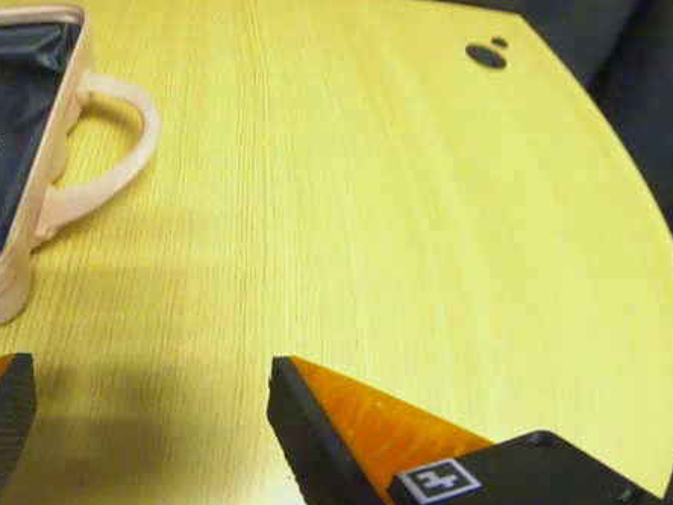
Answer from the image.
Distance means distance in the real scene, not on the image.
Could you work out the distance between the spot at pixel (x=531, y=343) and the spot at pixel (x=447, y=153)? 0.203 m.
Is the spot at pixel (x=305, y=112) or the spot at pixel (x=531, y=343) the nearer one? The spot at pixel (x=531, y=343).
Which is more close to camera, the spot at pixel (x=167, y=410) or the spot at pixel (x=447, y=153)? The spot at pixel (x=167, y=410).
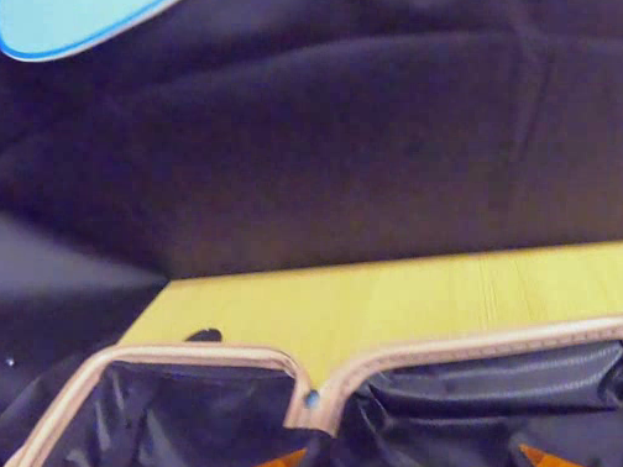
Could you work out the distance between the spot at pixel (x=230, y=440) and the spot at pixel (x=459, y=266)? 0.296 m.
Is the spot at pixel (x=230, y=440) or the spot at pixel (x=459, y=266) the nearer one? The spot at pixel (x=230, y=440).
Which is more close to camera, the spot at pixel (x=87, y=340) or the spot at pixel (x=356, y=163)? The spot at pixel (x=356, y=163).
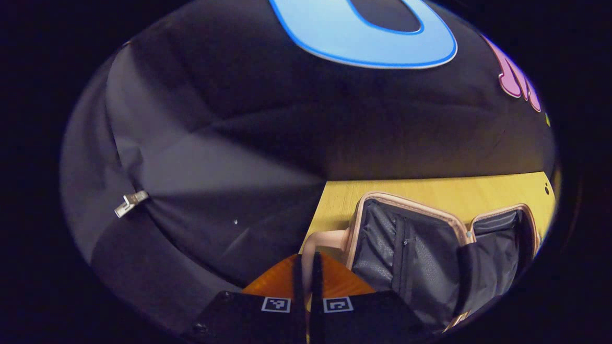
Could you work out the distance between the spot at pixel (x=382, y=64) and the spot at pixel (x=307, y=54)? 0.114 m.
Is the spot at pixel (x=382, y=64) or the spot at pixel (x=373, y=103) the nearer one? The spot at pixel (x=382, y=64).
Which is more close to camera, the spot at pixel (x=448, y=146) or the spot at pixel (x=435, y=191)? The spot at pixel (x=448, y=146).
